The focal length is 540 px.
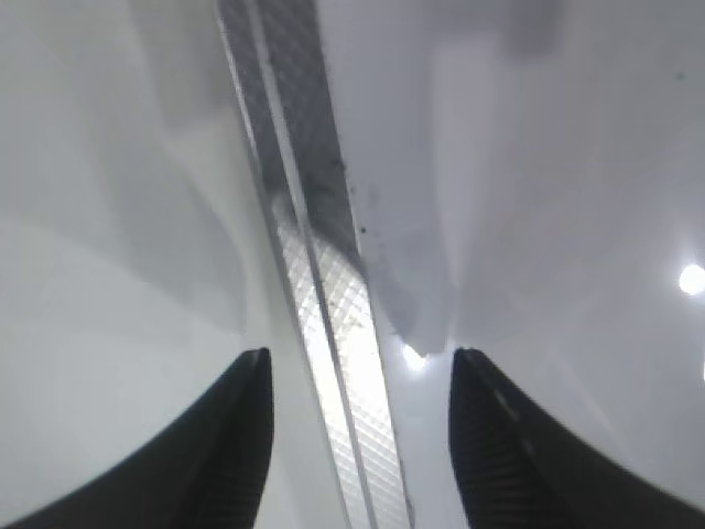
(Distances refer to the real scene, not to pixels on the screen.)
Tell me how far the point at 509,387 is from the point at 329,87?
0.249ft

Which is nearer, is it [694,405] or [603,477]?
[603,477]

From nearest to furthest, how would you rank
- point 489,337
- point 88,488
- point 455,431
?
point 88,488, point 455,431, point 489,337

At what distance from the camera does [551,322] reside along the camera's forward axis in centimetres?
16.7

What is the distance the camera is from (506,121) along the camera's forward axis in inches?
5.38

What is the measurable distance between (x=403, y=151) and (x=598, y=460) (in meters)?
0.08

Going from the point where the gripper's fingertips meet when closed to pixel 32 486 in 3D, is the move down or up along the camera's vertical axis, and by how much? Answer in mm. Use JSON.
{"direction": "down", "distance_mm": 38}

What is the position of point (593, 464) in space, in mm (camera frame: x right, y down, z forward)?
(33, 30, 76)

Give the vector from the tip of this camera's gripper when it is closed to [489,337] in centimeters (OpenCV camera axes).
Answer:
(3.9, -0.7, 4.7)

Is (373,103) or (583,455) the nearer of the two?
(583,455)

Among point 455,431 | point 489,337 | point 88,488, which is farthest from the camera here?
point 489,337

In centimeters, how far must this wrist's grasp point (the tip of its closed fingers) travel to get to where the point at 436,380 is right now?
5.6

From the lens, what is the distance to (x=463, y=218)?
147 mm

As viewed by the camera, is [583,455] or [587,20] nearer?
[583,455]

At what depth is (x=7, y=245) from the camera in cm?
13.1

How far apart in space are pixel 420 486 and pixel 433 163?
11.8 cm

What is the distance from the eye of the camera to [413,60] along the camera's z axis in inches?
4.96

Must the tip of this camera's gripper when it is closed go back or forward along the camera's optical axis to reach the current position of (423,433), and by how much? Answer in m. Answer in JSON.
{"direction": "forward", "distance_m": 0.061}

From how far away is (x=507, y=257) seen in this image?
0.15 metres

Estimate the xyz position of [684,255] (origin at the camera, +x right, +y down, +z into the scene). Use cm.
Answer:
(9.9, 0.3, 16.2)

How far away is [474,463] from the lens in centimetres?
10.1

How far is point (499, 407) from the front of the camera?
0.09 m

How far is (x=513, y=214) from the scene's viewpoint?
0.15 metres

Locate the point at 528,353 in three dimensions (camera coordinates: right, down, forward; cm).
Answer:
(5.5, 3.4, 17.1)

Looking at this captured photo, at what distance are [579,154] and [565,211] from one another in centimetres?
1.6

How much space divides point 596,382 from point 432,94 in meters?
0.11
